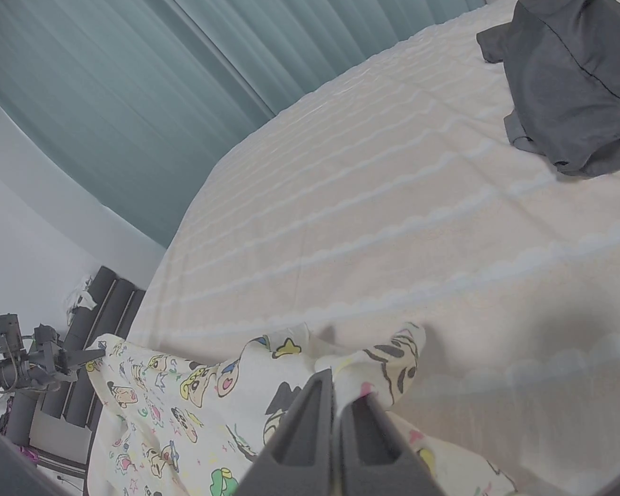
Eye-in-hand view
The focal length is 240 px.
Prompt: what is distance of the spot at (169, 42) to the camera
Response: About 945 mm

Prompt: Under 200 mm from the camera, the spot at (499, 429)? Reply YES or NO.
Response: YES

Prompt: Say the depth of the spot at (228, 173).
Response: About 892 mm

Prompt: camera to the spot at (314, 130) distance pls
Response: About 593 mm

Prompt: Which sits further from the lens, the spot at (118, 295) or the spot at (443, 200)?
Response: The spot at (118, 295)

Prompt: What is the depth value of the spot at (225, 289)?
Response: About 392 mm

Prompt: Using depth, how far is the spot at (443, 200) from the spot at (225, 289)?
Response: About 342 mm

